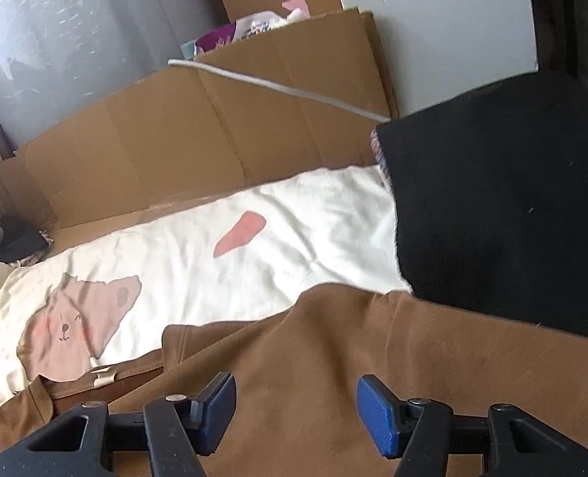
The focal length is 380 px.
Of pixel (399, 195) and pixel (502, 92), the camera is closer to pixel (399, 195).
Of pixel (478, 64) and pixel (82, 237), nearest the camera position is pixel (478, 64).
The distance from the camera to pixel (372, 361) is 24.4 centimeters.
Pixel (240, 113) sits 50.3 centimeters from the camera.
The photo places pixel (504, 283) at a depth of 19.6 centimeters.
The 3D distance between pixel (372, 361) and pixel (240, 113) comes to 38.2 centimeters.
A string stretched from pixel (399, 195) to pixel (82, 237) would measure 64.2 centimeters.
